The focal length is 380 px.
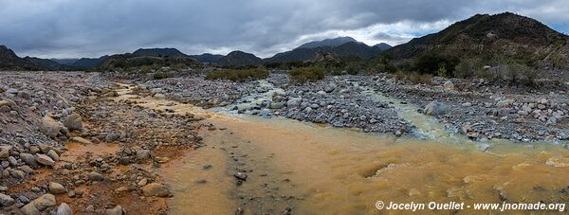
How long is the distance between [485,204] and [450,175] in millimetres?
1188

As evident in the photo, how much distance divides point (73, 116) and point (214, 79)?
1812cm

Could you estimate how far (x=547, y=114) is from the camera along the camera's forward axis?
34.6 feet

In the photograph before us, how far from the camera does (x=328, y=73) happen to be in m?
33.0

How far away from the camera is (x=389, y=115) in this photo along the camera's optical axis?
11.6 metres

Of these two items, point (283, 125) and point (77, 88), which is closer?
point (283, 125)

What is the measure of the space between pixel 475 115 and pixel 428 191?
19.8 ft

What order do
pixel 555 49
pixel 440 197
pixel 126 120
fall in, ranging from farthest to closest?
pixel 555 49 > pixel 126 120 > pixel 440 197

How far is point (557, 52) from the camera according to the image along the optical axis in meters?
44.7

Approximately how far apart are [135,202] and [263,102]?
31.8ft

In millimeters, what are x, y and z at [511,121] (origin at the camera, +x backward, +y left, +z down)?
(-10164, -6143, 385)

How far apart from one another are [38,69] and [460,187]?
232 feet

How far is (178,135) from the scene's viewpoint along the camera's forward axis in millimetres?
9477

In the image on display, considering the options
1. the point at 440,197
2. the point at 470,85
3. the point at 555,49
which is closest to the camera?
the point at 440,197

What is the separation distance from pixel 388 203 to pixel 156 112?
372 inches

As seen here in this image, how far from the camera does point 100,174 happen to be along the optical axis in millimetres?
6453

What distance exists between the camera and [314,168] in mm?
7500

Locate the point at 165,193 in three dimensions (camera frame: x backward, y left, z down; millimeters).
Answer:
(-6035, 1911, 1386)

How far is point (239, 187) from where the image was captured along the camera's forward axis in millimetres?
6488

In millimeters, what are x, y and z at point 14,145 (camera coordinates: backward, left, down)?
(-6773, 4863, 684)

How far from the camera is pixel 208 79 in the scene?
27734 millimetres

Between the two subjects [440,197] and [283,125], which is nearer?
[440,197]

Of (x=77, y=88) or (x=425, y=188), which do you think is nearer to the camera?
(x=425, y=188)
